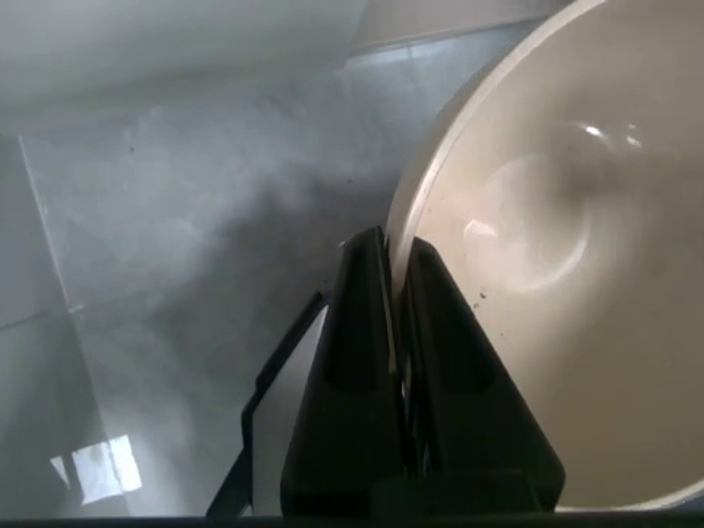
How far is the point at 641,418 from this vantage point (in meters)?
0.15

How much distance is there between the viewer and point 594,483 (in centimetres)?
13.7

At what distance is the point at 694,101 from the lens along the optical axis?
5.58 inches

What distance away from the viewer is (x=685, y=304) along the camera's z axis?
15.7cm

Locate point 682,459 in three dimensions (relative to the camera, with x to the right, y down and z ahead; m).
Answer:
(0.097, 0.058, 0.137)

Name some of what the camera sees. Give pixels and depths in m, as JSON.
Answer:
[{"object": "bowl", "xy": [621, 264], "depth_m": 0.168}]

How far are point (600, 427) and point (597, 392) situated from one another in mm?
12

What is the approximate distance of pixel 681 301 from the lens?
0.16 m

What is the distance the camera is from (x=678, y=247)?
6.30 inches

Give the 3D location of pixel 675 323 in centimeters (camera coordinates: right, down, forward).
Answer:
(10.8, 2.0, 15.7)

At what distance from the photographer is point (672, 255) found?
0.16 meters

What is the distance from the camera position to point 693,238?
0.16m
